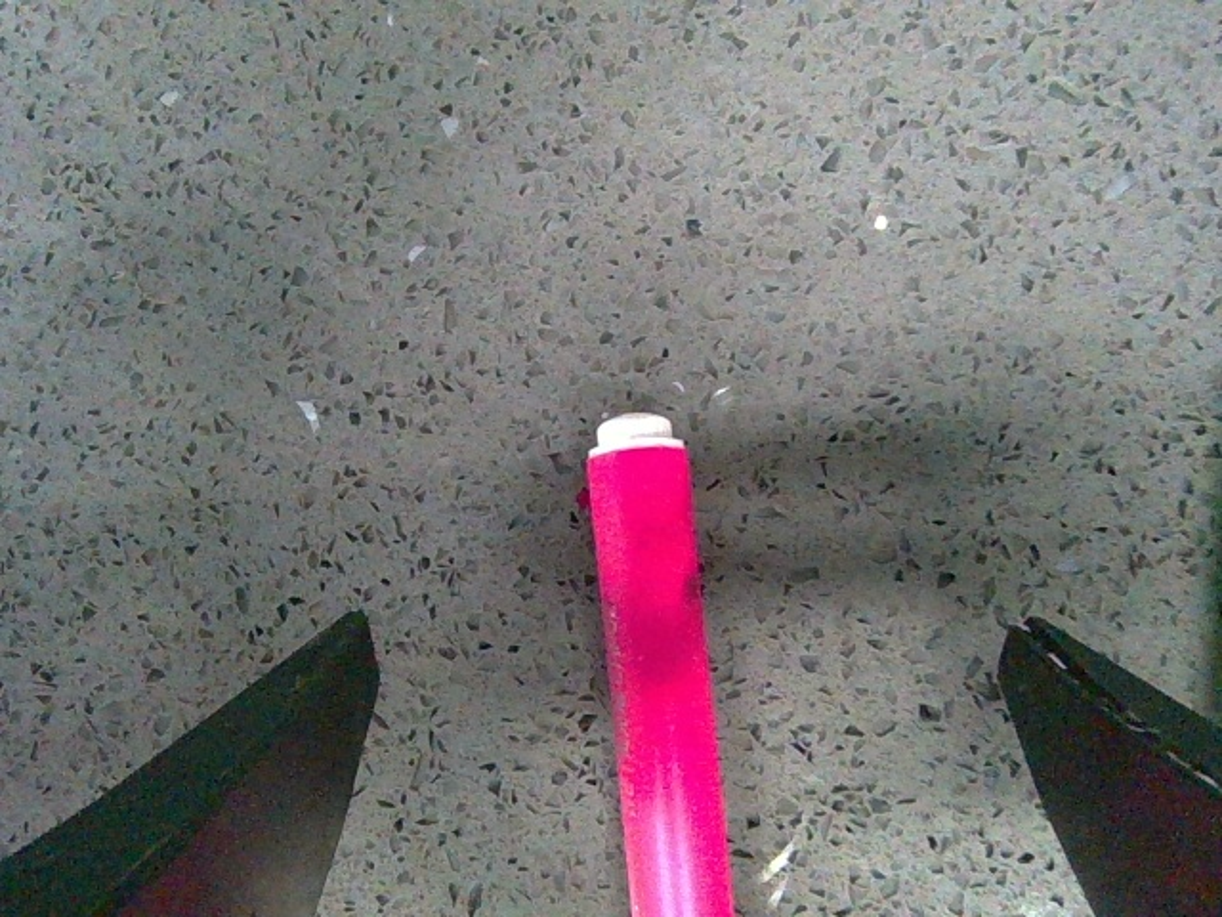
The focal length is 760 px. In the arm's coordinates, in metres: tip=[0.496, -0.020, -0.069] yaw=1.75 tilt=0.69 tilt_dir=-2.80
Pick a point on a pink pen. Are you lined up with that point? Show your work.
Pink pen: pixel (661, 667)
Spot straight below the gripper: (673, 635)
Error right in the image ≈ -0.001 m
Error up in the image ≈ -0.005 m
Image right, in the arm's axes = (cos(yaw), sin(yaw)) = (cos(1.75), sin(1.75)) = (-0.178, 0.984)
Image up, in the arm's axes = (-sin(yaw), cos(yaw)) = (-0.984, -0.178)
Move = error right · image right + error up · image up = -0.001 · (-0.178, 0.984) + (-0.005) · (-0.984, -0.178) = (0.005, 0.000) m
Goal = tip + move = (0.496, -0.020) + (0.005, 0.000) = (0.501, -0.020) m
Distance to move = √(0.005² + 0.000²) = 0.005 m
Lined up (within 0.02 m)? 0.005 < 0.02, so yes
